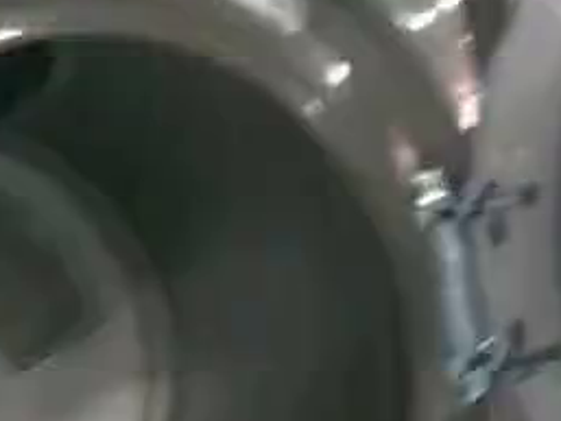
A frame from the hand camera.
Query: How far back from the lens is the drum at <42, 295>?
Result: About 1008 mm.
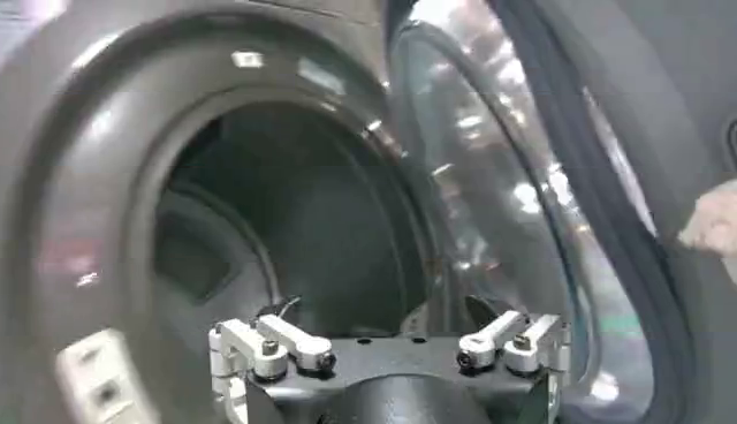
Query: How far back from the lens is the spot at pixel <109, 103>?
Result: About 321 mm.
